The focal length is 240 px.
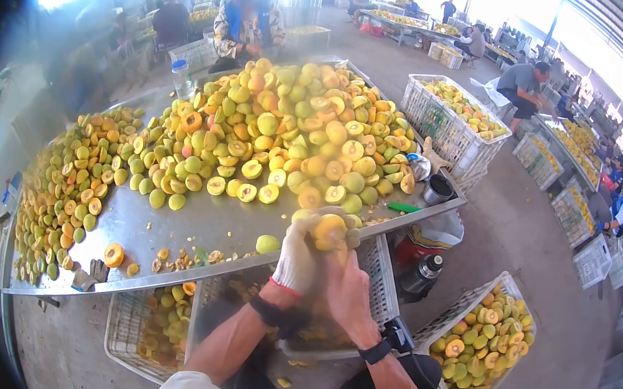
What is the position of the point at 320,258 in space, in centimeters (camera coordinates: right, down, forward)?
(1.4, 10.5, 37.2)

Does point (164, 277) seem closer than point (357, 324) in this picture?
No

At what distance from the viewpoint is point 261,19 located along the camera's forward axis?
1.18 meters

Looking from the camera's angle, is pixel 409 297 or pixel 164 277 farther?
pixel 409 297

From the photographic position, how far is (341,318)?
32.0 cm

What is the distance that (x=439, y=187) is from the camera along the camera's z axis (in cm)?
77.1

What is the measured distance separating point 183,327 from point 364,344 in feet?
2.29

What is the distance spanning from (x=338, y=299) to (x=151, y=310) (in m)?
0.87

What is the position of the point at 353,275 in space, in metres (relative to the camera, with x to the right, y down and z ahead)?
(0.065, 0.127, 0.345)

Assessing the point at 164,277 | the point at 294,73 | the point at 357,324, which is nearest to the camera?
the point at 357,324

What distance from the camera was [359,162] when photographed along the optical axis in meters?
0.73

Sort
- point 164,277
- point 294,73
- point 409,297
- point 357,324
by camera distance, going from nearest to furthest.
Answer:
point 357,324 < point 164,277 < point 294,73 < point 409,297

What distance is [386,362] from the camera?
28.9 centimetres

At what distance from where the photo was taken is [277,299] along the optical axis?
1.073 ft

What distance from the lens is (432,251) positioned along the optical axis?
0.89 metres

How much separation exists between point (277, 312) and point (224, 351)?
0.12 metres

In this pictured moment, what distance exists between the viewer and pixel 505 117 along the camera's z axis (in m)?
2.24

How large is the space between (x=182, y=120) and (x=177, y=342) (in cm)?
80.3

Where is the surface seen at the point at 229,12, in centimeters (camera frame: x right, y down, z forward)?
(-54.1, -114.7, 108.1)

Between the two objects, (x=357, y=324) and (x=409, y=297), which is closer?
(x=357, y=324)

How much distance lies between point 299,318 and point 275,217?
345 millimetres

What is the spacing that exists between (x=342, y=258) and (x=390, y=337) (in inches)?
6.44

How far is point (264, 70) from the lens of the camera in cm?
74.4
